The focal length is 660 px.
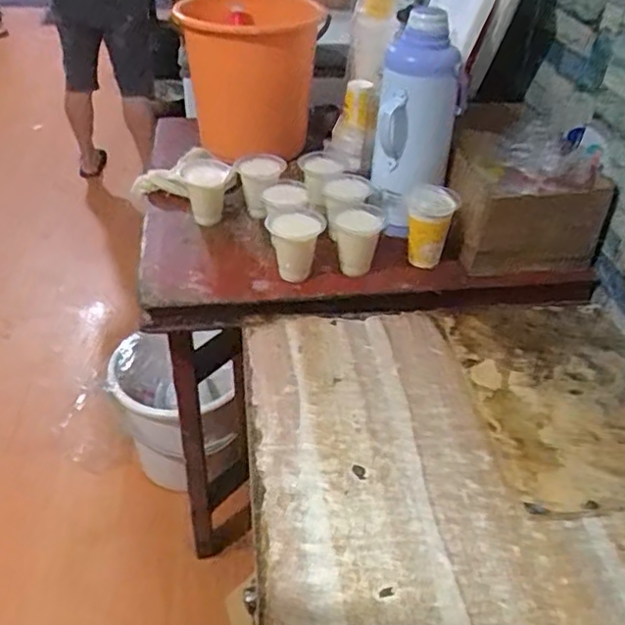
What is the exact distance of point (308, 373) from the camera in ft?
2.939

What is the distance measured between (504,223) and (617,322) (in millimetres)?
223

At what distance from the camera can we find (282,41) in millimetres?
1414

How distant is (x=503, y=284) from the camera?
1.041m

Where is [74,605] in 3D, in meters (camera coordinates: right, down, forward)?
(-0.483, 0.597, 1.338)

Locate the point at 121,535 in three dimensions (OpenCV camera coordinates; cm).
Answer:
(-41.7, 48.8, 144.1)

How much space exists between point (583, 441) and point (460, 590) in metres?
0.269

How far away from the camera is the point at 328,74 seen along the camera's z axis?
5.182 ft

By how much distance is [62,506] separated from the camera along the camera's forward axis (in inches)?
58.96

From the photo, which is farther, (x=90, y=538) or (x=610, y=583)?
(x=90, y=538)

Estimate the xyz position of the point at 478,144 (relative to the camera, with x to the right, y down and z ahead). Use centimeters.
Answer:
(27.6, -27.9, 109.2)

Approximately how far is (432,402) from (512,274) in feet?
0.960

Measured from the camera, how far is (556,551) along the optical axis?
69.8 centimetres

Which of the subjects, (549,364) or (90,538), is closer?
(549,364)

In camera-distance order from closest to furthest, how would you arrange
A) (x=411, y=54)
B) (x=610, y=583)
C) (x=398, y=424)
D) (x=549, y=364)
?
(x=610, y=583) < (x=398, y=424) < (x=549, y=364) < (x=411, y=54)

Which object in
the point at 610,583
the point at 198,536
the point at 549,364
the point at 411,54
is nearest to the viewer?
the point at 610,583

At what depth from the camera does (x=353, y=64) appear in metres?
1.418

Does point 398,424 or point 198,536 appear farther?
point 198,536

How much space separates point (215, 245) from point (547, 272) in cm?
57.3

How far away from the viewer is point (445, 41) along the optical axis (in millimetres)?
994

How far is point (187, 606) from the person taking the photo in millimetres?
1348

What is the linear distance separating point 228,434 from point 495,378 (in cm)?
72.0

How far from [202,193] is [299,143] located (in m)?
0.527
